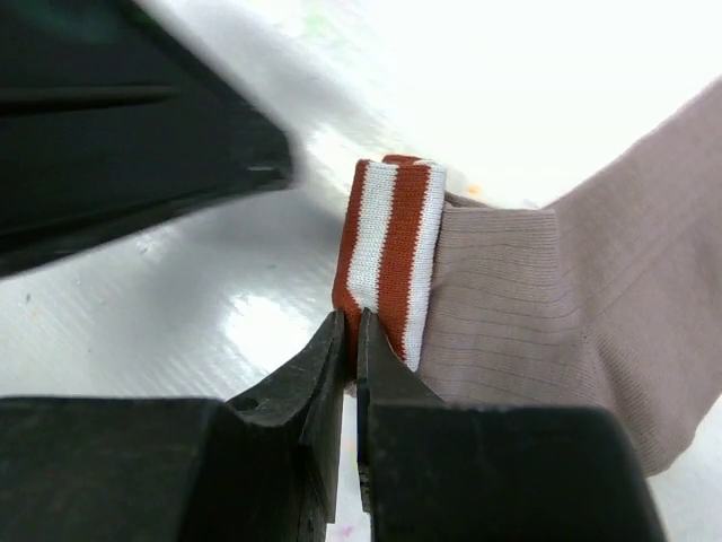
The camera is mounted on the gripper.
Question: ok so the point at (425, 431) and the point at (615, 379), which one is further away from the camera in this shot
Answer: point at (615, 379)

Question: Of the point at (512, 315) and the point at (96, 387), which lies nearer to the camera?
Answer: point at (512, 315)

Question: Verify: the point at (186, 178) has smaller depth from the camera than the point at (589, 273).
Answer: yes

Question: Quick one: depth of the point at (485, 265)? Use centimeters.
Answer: 15.5

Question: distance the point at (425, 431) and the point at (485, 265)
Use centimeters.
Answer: 12.8

